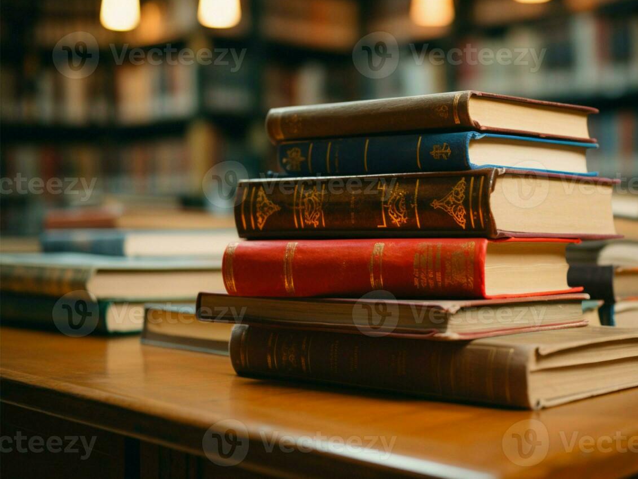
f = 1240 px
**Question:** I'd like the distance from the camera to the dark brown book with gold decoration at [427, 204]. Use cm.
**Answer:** 75.4 centimetres

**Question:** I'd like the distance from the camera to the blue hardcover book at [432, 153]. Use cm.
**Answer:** 76.5 centimetres

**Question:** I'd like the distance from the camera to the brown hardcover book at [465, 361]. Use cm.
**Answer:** 70.2 centimetres

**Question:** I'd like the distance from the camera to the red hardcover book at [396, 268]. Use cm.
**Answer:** 74.6 centimetres

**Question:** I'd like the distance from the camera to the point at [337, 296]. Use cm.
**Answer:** 77.5 centimetres

